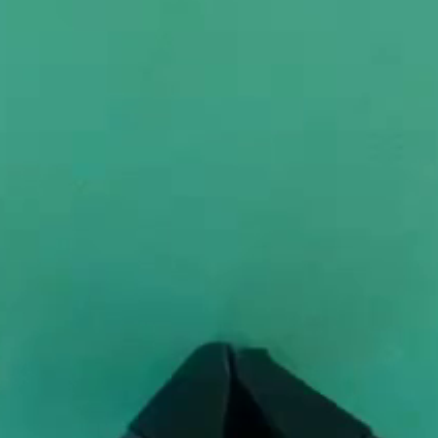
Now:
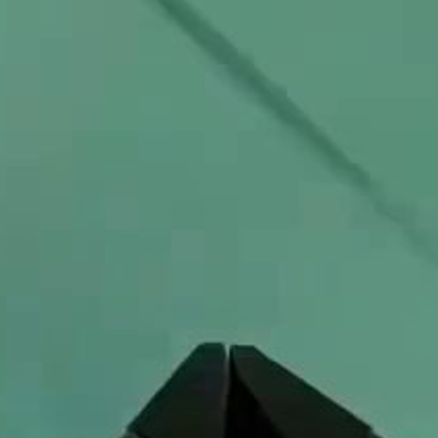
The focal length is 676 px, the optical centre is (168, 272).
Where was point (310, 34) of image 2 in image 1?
out of view
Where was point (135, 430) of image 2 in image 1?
on the gripper
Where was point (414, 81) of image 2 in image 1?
out of view
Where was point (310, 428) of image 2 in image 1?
on the gripper
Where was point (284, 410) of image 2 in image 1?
on the gripper
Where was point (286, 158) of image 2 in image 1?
out of view
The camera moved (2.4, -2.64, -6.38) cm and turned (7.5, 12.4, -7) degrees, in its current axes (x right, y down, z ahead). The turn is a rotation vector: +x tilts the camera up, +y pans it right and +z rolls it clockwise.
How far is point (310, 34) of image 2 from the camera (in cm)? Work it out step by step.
In image 1: out of view, so can't triangulate
Depth: about 18.3 cm
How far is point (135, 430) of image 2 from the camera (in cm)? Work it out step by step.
In image 1: it moves with the camera, so can't triangulate
Depth: about 7.5 cm
